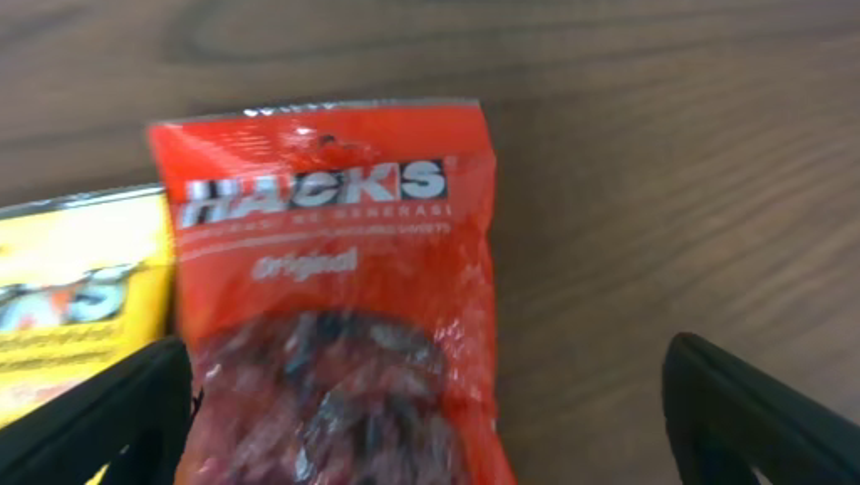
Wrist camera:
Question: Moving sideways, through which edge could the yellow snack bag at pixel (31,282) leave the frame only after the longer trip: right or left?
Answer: right

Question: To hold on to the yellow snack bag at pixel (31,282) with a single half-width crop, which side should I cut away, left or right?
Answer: right

